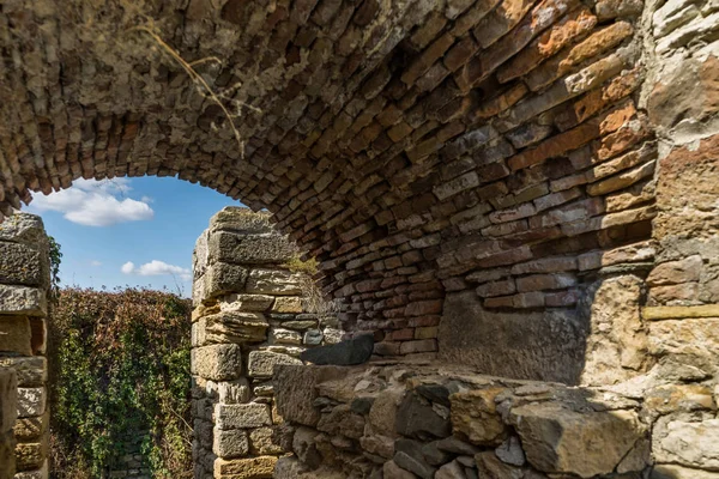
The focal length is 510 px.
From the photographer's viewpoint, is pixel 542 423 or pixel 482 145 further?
pixel 482 145

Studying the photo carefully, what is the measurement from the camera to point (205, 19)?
7.47ft

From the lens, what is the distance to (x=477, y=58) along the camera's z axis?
2252mm

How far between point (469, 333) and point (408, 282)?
2.17 feet

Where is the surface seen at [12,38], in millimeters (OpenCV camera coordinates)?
(-1473, -852, 2174)

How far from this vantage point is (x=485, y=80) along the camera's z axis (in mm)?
2314

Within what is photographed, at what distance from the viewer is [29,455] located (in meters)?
4.77

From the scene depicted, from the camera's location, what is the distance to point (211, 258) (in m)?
5.95

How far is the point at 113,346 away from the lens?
8000 mm

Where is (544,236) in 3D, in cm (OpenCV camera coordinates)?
(89, -1, 246)

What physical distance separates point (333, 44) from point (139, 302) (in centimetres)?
724

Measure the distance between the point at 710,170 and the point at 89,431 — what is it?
27.7 feet

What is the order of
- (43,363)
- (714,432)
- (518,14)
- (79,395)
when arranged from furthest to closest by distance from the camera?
1. (79,395)
2. (43,363)
3. (518,14)
4. (714,432)

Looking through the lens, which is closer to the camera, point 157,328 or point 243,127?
point 243,127

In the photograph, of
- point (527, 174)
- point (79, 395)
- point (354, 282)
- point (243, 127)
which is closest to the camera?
point (527, 174)

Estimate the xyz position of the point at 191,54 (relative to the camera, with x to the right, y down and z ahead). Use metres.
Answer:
(-0.82, -0.90, 2.48)

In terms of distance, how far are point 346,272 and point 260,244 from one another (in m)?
2.16

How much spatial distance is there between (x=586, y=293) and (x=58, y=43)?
2.61m

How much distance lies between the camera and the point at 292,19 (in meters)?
2.31

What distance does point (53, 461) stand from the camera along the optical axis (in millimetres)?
7336

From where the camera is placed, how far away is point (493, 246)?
8.97 feet

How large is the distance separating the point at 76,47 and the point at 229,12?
74cm
